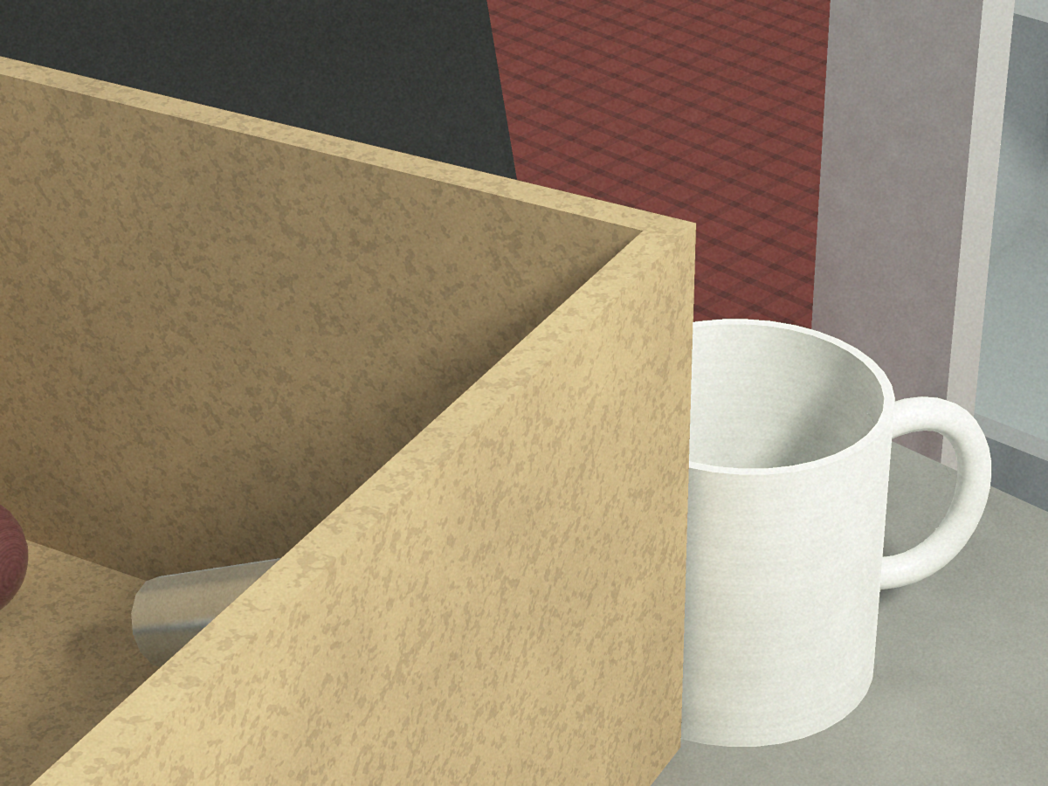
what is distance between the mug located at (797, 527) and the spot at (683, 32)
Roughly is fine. The segment joining the mug located at (797, 527) and the spot at (683, 32) has a length of 228 centimeters.
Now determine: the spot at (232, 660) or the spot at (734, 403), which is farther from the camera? Between the spot at (232, 660) and the spot at (734, 403), the greater distance from the camera belongs to the spot at (734, 403).
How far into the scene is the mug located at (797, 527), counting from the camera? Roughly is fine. The photo places the mug located at (797, 527) at a depth of 68 centimeters.
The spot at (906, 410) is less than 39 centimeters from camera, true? No
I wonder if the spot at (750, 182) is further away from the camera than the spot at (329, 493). Yes
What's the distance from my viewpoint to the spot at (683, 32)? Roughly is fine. The z-distance from the camera to the spot at (683, 32) is 291 centimeters.
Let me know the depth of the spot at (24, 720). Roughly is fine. Along the camera's viewing axis, the spot at (24, 720) is 73 centimeters out.
